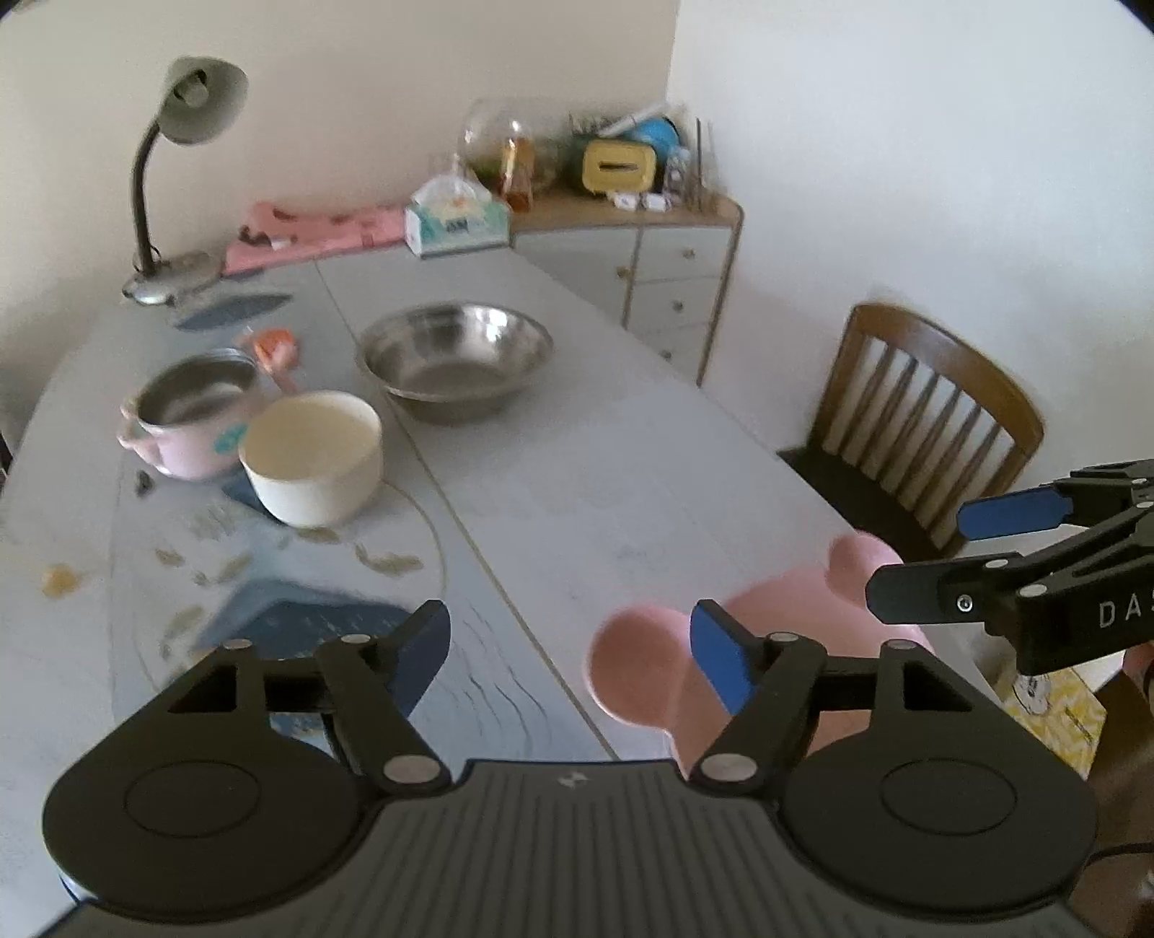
> For this photo, is the tissue box seen at 442,232 or the wide steel bowl seen at 454,363 closer to the camera?
wide steel bowl
> How far is the tissue box seen at 442,232 away from the wide steel bowl seen at 454,363 in inches? Round it. Number only.
15
> For a two-finger grasp, how wide is the wide steel bowl seen at 454,363 in inches? Round it. Number only.
7
